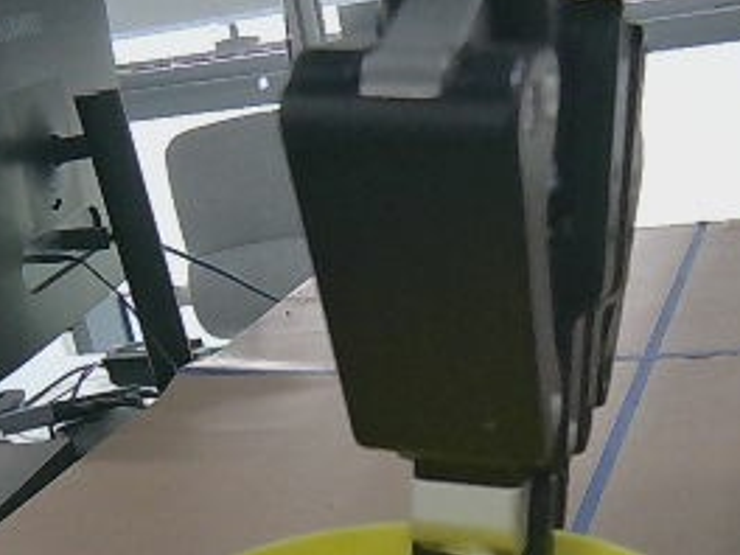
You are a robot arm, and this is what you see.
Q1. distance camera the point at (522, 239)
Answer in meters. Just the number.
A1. 0.152

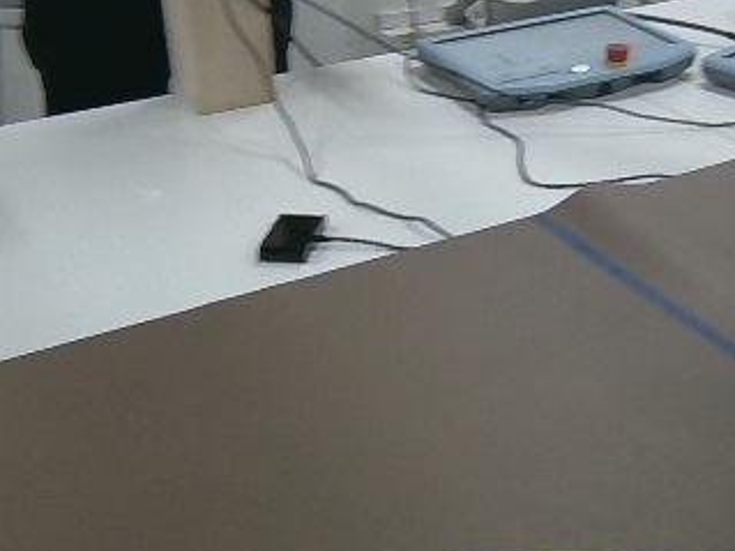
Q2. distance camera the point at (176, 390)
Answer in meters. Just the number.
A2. 0.579

